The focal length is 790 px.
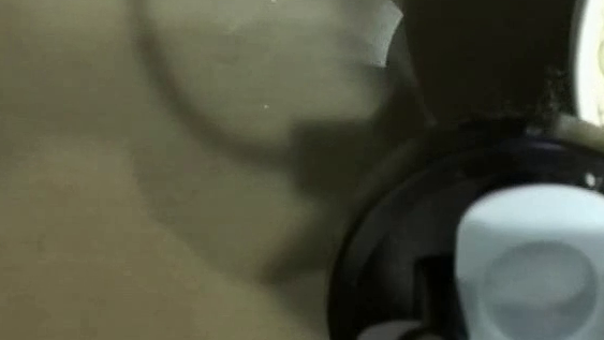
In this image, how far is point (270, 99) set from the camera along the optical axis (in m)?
0.306

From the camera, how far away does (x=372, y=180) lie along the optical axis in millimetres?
181

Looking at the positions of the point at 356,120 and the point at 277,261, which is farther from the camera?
the point at 277,261

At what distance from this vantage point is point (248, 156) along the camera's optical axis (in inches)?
12.49

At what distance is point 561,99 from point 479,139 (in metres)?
0.136

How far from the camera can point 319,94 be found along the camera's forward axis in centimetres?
30.2

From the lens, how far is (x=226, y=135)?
31.5 centimetres

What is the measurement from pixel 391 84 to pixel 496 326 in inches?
5.92

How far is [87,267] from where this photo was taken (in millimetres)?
351

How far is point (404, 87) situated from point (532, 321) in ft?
0.493

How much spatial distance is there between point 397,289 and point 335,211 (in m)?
0.143

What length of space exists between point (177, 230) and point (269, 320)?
0.056 m

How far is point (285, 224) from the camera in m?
0.326

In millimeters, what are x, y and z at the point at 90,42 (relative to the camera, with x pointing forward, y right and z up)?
(310, -78, 47)

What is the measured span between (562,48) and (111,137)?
17.7 centimetres

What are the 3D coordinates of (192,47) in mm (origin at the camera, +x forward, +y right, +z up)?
(304, -40, 45)

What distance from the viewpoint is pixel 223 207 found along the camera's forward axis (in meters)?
0.328

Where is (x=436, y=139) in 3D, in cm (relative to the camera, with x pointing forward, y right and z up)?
(17.4, 3.0, 0.7)

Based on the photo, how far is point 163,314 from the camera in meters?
0.354

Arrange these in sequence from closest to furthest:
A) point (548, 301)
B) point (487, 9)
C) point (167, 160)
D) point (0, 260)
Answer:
point (548, 301) < point (487, 9) < point (167, 160) < point (0, 260)

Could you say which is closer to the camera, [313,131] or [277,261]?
[313,131]

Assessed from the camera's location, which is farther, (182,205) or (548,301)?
(182,205)

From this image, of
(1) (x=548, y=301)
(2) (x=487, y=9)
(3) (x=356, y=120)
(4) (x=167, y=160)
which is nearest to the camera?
(1) (x=548, y=301)
